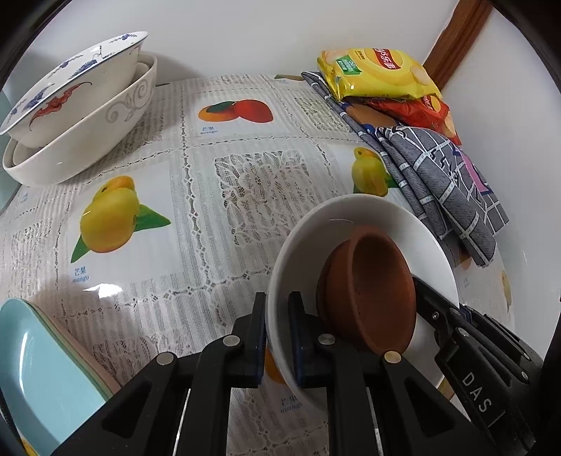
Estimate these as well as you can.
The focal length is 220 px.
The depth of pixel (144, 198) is 5 inches.
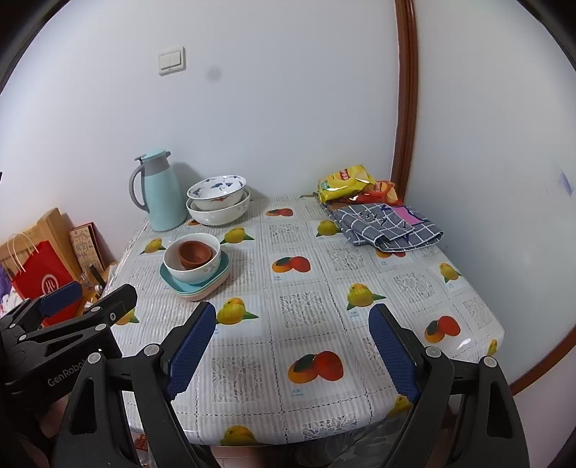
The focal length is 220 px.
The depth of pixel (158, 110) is 21 inches.
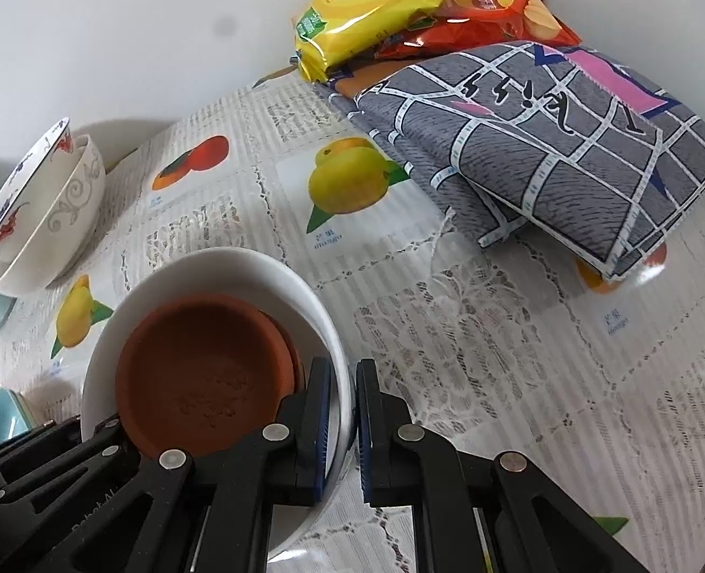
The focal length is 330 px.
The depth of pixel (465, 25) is 9 inches.
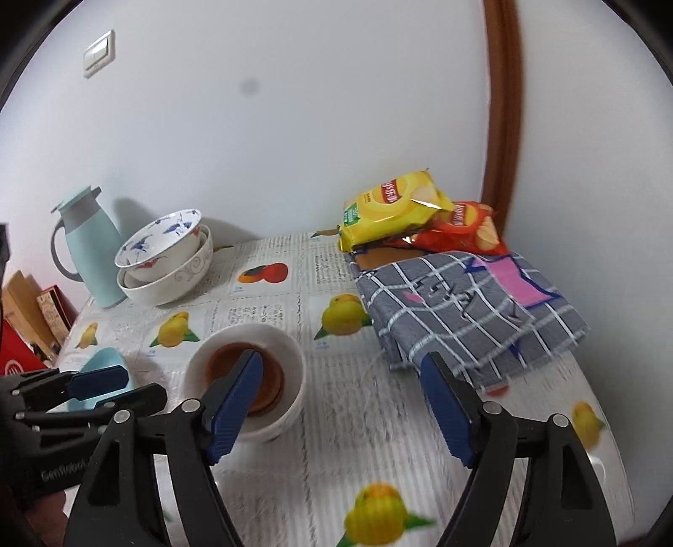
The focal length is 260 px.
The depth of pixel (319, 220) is 20 inches.
